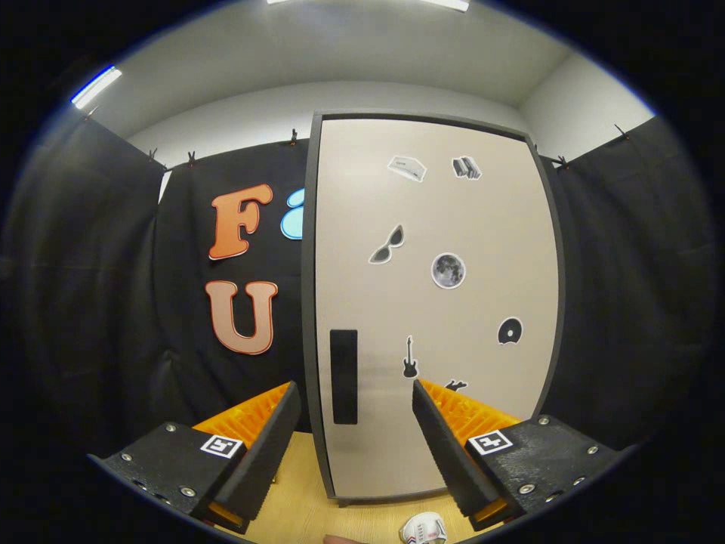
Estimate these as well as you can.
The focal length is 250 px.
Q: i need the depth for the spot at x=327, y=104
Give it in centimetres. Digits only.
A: 110.2
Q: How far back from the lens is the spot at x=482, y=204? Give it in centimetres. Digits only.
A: 29.0
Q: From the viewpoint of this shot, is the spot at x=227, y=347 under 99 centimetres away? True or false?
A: True.
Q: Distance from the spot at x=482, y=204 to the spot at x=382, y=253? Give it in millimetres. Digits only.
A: 155
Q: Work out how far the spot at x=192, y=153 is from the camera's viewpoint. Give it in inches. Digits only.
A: 34.8
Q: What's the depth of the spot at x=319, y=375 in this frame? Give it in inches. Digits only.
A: 12.0
